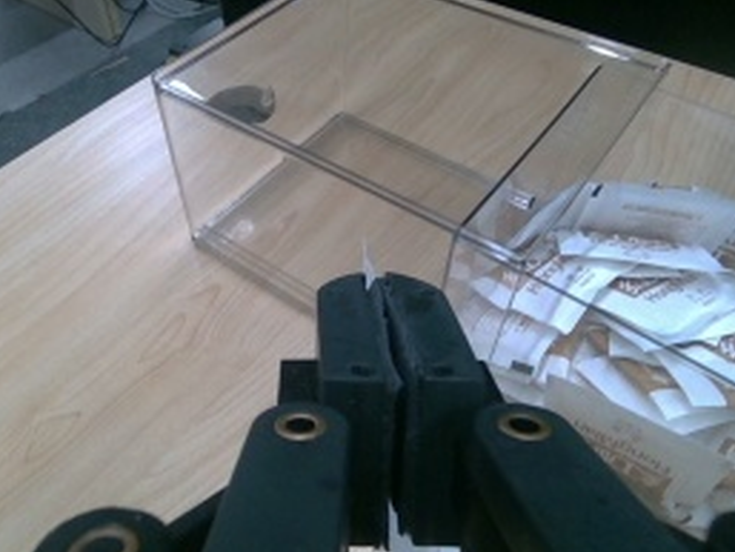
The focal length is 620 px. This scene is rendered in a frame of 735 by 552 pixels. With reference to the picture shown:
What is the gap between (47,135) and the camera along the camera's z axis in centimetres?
133.4

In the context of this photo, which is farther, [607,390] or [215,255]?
[215,255]

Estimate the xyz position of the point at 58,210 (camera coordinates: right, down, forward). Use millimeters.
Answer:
(-193, -41, 373)

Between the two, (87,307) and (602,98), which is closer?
(602,98)

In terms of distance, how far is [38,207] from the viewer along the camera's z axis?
1.228 feet

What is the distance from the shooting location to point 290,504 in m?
0.059

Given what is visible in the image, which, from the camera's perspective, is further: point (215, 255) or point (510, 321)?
point (215, 255)

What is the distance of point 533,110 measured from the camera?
36.1cm

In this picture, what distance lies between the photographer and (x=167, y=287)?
340 millimetres

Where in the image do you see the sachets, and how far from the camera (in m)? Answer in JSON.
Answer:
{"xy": [707, 336], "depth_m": 0.265}

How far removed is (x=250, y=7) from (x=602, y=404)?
4.782 feet

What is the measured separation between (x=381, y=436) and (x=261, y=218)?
0.756 ft

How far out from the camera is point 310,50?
1.229 feet

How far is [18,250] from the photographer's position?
0.351 metres

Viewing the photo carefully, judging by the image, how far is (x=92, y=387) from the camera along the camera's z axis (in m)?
0.297

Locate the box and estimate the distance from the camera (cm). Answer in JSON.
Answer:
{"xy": [393, 121], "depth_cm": 42.4}

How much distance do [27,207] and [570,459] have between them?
0.391 meters

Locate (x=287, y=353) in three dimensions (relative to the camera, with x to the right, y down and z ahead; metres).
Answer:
(-0.042, 0.040, 0.318)

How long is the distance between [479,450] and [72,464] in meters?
0.257
